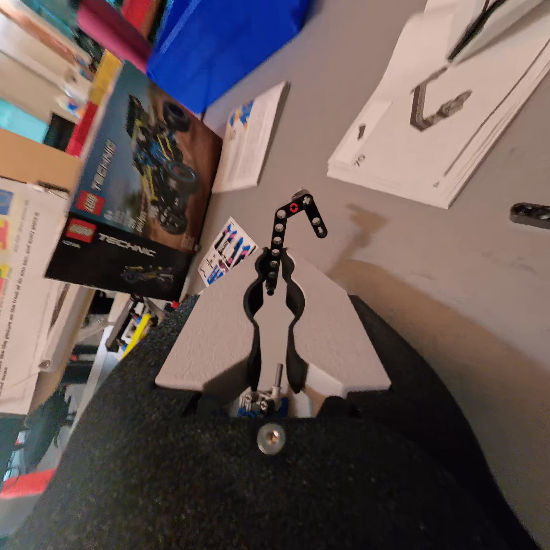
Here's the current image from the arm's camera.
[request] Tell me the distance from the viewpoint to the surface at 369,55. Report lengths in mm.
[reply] About 218mm.
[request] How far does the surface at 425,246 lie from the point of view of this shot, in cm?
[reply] About 14.6cm.
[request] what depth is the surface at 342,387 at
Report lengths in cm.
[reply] About 6.4cm.
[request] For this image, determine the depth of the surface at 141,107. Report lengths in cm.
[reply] About 28.0cm.
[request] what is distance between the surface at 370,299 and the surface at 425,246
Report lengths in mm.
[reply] About 46mm.
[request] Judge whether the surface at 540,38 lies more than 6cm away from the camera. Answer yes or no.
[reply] Yes.
